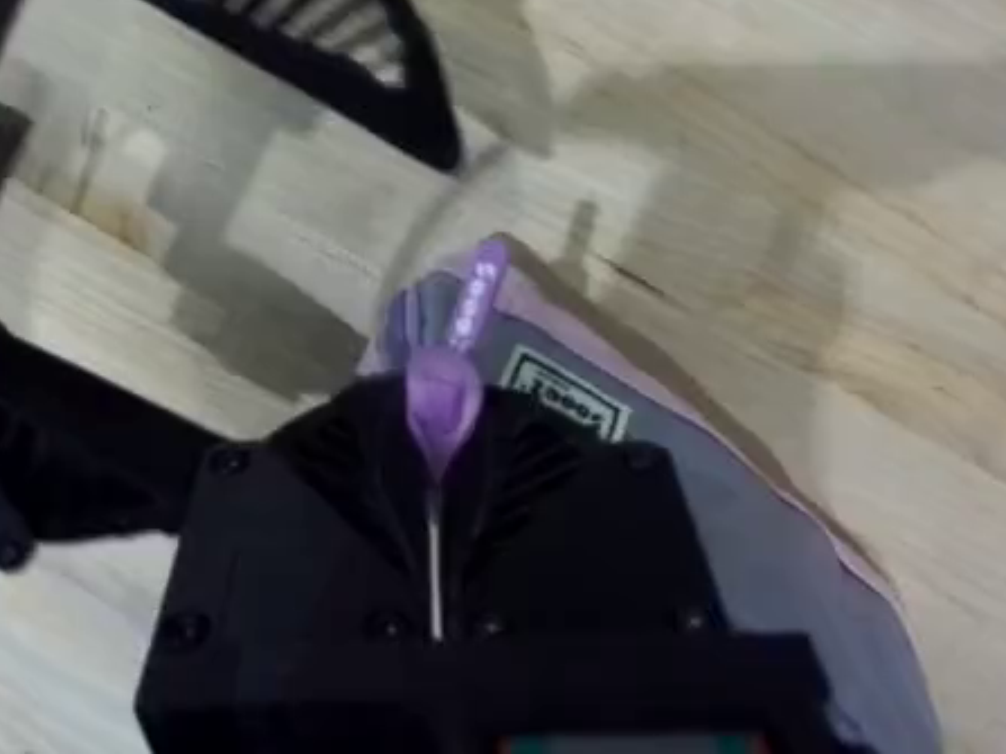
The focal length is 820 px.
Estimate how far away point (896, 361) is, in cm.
28.7
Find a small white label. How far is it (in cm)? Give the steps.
Location: (539, 374)
Opposite edges: (507, 362), (627, 425)
Size in pixels = √((627 - 507)² + (425 - 362)²) = 136 px
Actual size ≈ 3.8 cm
Depth = focal length · actual size / size in pixels = 820 · 3.8 / 136 = 22.9 cm
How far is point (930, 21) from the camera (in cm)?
26.6
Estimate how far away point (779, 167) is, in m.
0.28
